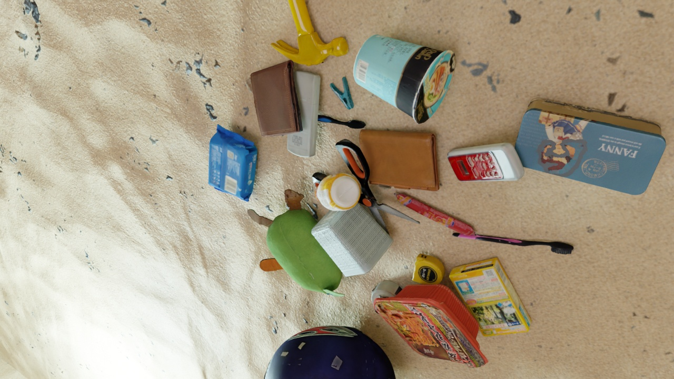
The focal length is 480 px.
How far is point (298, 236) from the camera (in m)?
0.93
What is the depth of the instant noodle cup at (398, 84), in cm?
70.7
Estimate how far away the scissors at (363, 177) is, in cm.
86.0
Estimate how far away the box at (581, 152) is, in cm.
64.3
